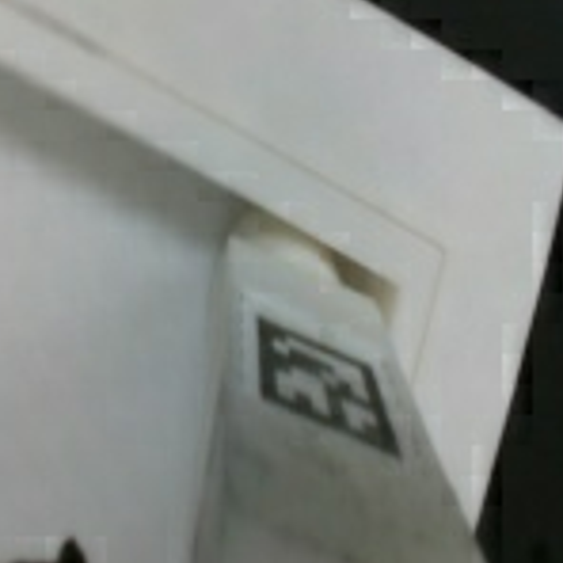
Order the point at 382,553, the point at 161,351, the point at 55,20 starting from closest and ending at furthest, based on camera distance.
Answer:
1. the point at 382,553
2. the point at 55,20
3. the point at 161,351

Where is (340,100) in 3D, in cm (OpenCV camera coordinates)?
(1.1, -2.0, 11.7)

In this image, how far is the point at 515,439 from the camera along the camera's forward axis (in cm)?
16.1

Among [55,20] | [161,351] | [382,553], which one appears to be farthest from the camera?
[161,351]

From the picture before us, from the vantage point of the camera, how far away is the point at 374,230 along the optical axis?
12.1cm

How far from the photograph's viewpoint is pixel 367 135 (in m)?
0.118

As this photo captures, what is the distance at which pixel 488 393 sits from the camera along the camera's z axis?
0.420 feet

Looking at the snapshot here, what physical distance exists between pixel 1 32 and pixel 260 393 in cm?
6.9

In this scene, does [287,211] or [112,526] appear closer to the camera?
[287,211]

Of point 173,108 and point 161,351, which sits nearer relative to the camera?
point 173,108

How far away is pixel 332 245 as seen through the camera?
0.398ft

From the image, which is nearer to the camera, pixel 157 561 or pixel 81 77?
pixel 81 77

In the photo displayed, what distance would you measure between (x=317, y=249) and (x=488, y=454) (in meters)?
0.044

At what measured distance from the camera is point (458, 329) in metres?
0.125

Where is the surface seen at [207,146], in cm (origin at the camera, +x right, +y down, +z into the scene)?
(-1.5, -1.5, 11.7)

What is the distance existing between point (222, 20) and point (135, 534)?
8.3cm

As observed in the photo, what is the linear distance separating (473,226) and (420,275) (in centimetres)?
1.2

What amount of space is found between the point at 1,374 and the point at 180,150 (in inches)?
2.53

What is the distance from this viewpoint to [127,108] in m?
0.115

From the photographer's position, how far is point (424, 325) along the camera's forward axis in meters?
0.125

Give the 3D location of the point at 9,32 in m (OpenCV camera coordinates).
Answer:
(-0.051, -0.026, 0.111)

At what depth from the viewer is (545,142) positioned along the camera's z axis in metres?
0.121

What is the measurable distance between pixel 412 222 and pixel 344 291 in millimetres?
16
